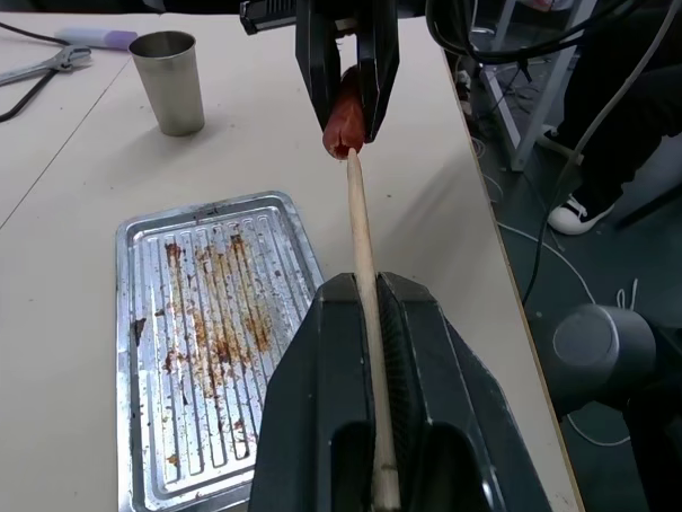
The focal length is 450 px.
Between the cup located at (167,81) and the spot at (354,76), which is at greater depth?

cup located at (167,81)

Estimate the true distance between the spot at (99,334) and the cup located at (167,81). Use mm. Leave out the unit.

237

Taking 400 mm as the threshold, is the spot at (99,334) beyond it from the camera?

No.

Tell me the distance between the camera and the spot at (165,17). Use mm. Leave out the unit.

667

What's the spatial distance between the spot at (272,7) and the spot at (354,76)? Use mm. Leave out the unit.

63

i need the depth for the spot at (229,199)
Use mm. Leave out the unit.

368

How far is the spot at (586,380) from the spot at (229,199)? Use mm. Leave out the unit.

364

I want to know how far the spot at (272,7) is from the camera. Use mm. Leave out the unit.

205

